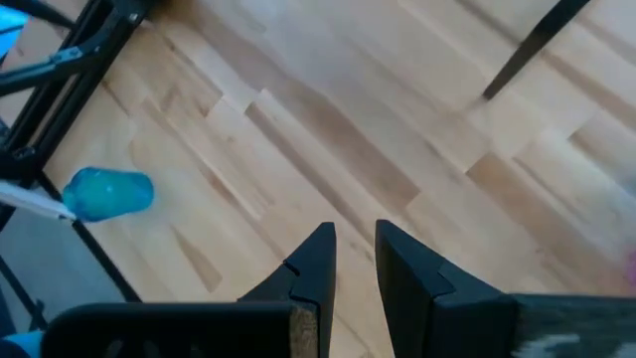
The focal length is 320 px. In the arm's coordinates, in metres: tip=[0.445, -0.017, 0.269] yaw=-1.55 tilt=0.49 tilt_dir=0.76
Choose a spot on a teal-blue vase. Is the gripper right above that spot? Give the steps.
Teal-blue vase: at (106, 193)
Spot straight below the gripper: (414, 194)
Gap right in the image ≈ -0.359 m
Gap up in the image ≈ -0.003 m
Image right, in the arm's axes = (cos(yaw), sin(yaw)) = (cos(-1.55), sin(-1.55)) = (0.021, -1.000)
Image up, in the arm's axes = (-sin(yaw), cos(yaw)) = (1.000, 0.021)
Move = gap right · image right + gap up · image up = -0.359 · (0.021, -1.000) + (-0.003) · (1.000, 0.021) = (-0.011, 0.359) m
Target = tip + move = (0.445, -0.017) + (-0.011, 0.359) = (0.434, 0.342) m
Length of the move = √((-0.011)² + 0.359²) = 0.359 m
Lined up (within 0.02 m)? 0.359 ≥ 0.02, so no
